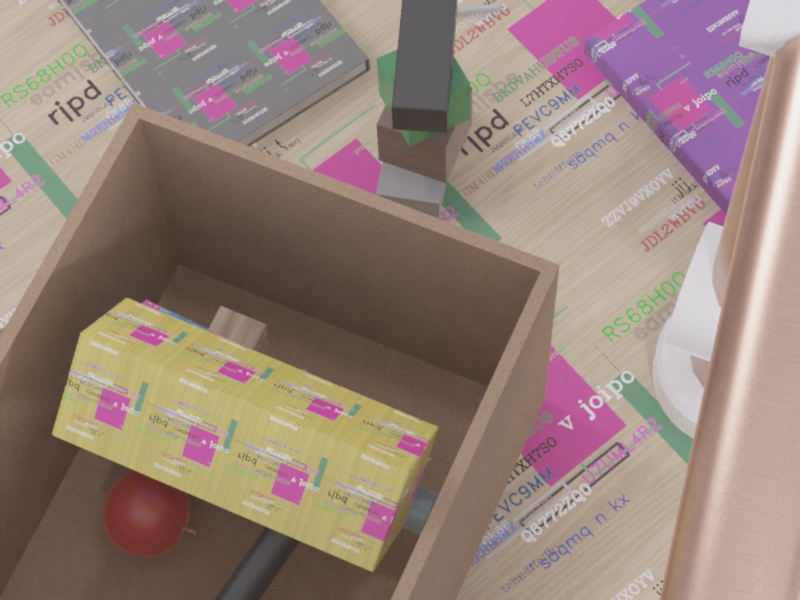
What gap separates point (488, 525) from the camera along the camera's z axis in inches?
57.07

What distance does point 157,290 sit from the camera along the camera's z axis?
151.3 cm

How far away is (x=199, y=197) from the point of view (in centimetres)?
141.4

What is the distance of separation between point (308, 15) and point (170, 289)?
25.0cm

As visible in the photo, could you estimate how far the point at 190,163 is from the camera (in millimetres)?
1371

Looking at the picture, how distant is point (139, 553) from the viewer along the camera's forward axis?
1.409 m

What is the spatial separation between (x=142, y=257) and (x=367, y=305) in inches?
6.38

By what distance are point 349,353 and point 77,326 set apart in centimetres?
22.0

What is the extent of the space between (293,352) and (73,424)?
0.286 meters

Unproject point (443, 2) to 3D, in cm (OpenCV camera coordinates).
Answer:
(3.0, -20.8, 144.5)

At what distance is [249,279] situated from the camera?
1506 millimetres

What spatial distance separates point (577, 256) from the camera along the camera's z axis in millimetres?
1539

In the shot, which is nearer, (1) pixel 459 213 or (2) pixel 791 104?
(2) pixel 791 104

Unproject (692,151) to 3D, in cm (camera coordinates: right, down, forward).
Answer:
(22.0, -11.2, 154.9)

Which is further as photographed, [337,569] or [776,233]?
[337,569]

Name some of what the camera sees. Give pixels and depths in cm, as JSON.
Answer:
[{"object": "box", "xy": [244, 432], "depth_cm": 122.1}]

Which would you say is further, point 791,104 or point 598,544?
point 598,544

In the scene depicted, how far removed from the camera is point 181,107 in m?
1.580
